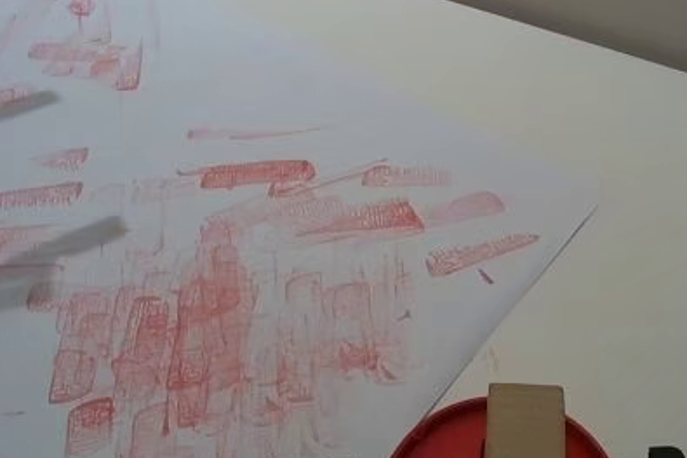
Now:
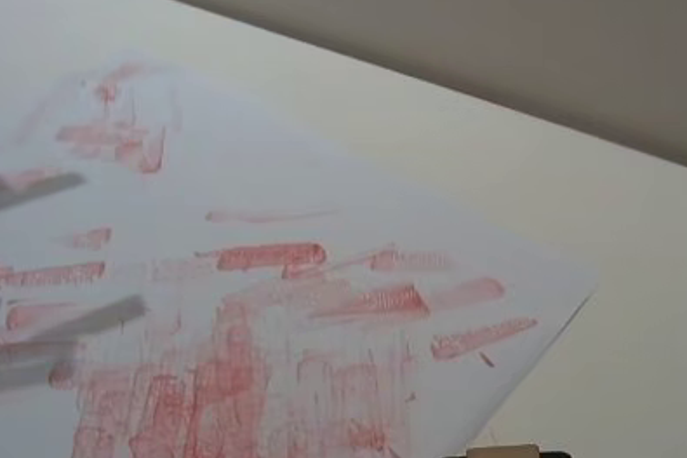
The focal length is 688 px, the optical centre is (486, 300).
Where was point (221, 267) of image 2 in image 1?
[205, 185]
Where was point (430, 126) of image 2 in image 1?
[424, 37]
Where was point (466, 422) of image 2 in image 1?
[464, 340]
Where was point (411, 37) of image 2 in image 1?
out of view
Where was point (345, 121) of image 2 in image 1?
[334, 33]
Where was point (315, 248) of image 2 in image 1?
[304, 164]
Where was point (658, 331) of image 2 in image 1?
[667, 245]
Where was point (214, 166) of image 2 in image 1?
[196, 82]
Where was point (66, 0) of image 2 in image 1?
out of view
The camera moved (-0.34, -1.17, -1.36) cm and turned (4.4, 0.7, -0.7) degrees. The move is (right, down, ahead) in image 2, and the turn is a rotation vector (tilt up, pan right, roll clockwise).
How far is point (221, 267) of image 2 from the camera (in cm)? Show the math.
In image 1: (205, 185)
Lens distortion: small
Without the rotation = (205, 185) rotated by (-4.4, -0.7, 0.7) degrees = (199, 235)
Disparity in y = 235 - 267 = -32 px
Pixels from centre = 235 - 300 = -65 px
Depth = (focal length × move down - pixels from centre × move ahead) / disparity = (688 × (-1.17) - (-65) × (-1.36)) / (-32) = (-804.96 - 88.4) / (-32) = -893.36 / (-32) = 27.9 cm
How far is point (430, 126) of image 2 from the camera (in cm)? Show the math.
In image 1: (424, 37)
Lens distortion: small
Without the rotation = (424, 37) rotated by (-4.4, -0.7, 0.7) degrees = (420, 95)
Disparity in y = 95 - 126 = -31 px
Pixels from centre = 95 - 300 = -205 px
Depth = (focal length × move down - pixels from centre × move ahead) / disparity = (688 × (-1.17) - (-205) × (-1.36)) / (-31) = (-804.96 - 278.8) / (-31) = -1083.76 / (-31) = 35.0 cm
